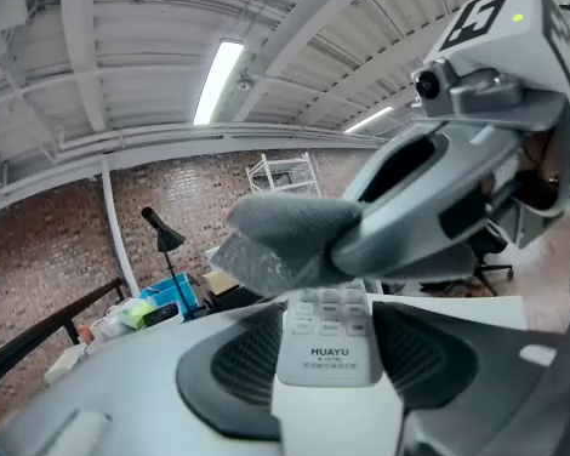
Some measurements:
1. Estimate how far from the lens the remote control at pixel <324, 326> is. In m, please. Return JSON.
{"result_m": 0.067}
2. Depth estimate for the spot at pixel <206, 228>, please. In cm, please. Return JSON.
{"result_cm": 268.5}
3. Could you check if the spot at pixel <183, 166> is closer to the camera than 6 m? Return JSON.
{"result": true}
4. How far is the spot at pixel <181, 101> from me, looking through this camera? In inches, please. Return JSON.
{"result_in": 80.6}
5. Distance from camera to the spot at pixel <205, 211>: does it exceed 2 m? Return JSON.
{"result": true}
